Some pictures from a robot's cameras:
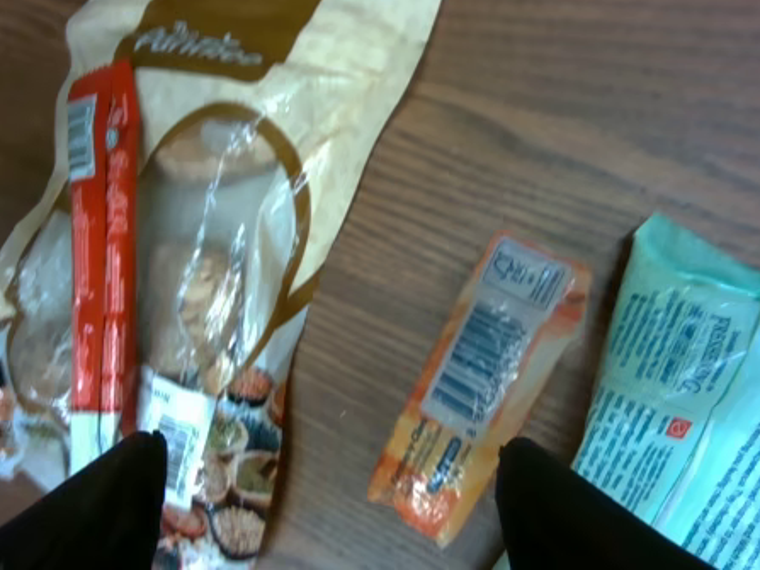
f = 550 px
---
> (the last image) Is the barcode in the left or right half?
left
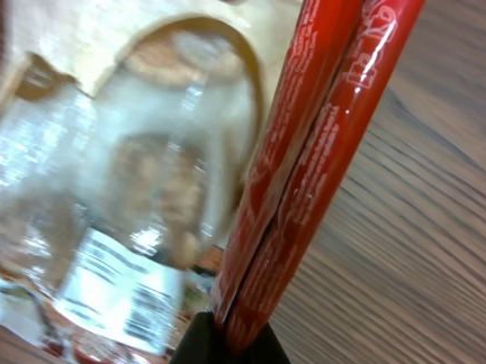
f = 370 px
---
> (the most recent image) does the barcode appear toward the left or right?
left
